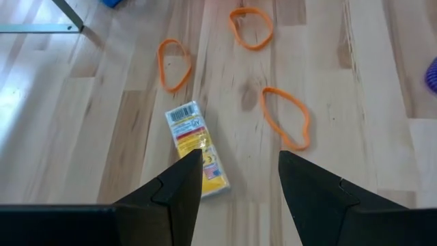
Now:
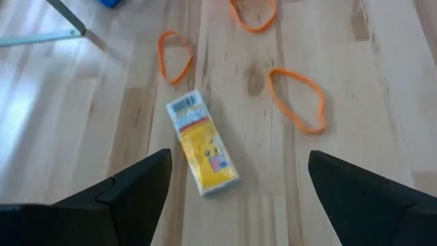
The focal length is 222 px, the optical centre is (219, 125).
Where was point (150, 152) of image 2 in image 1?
[146, 156]
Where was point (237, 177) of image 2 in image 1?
[228, 185]
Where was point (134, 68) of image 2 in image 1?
[133, 72]
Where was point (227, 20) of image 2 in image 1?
[226, 35]
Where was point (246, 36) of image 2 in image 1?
[243, 53]
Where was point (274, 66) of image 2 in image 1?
[267, 84]
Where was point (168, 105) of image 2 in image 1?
[167, 113]
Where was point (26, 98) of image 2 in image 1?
[18, 91]
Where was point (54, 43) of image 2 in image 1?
[50, 36]
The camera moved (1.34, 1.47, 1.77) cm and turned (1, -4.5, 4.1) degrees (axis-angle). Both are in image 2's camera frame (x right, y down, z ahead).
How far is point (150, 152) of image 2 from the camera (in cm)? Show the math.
Same point in image 1: (146, 156)
Lens distortion: small
With the camera's turn undone = (146, 156) rotated by (-1, 4.5, -4.1) degrees = (167, 164)
Disparity in x = 167 − 150 = 17 px
Pixels from centre = 167 − 219 = -52 px
Depth = (focal length × move right − pixels from centre × move ahead) / disparity = (222 × 1.34 − (-52) × 1.77) / 17 = (297.48 − (-92.04)) / 17 = 389.52 / 17 = 22.9 cm
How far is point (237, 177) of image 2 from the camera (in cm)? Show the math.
Same point in image 1: (228, 185)
Lens distortion: small
With the camera's turn undone = (228, 185) rotated by (-1, 4.5, -4.1) degrees = (250, 188)
Disparity in x = 250 − 237 = 13 px
Pixels from centre = 250 − 219 = 31 px
Depth = (focal length × move right − pixels from centre × move ahead) / disparity = (222 × 1.34 − 31 × 1.77) / 13 = (297.48 − 54.87) / 13 = 242.61 / 13 = 18.7 cm
